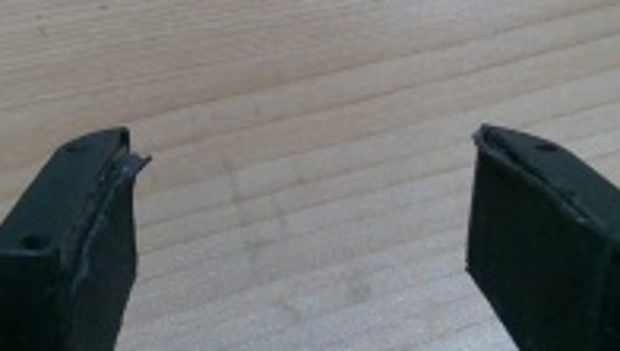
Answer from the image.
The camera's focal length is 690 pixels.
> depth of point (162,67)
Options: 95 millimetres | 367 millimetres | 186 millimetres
186 millimetres
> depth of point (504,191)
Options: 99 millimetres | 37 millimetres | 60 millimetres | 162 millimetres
99 millimetres
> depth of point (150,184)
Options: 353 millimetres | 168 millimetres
168 millimetres
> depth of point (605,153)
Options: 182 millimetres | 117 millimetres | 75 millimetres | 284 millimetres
182 millimetres
